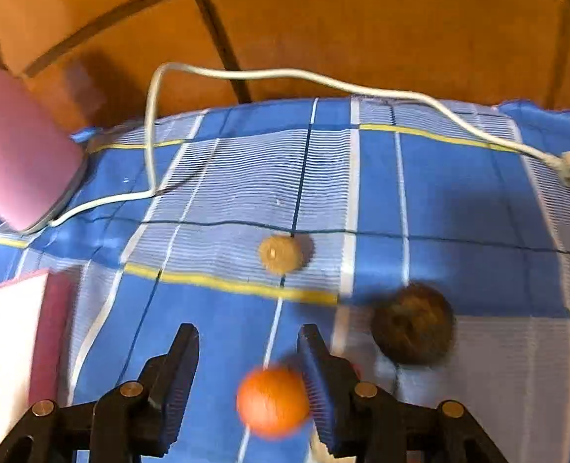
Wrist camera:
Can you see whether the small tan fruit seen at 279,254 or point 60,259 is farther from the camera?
point 60,259
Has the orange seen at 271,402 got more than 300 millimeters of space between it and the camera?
nope
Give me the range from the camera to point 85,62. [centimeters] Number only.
29.3
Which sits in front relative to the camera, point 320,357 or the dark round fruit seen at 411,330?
point 320,357
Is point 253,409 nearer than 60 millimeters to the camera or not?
nope
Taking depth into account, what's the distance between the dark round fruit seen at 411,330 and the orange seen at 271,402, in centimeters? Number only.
7.6
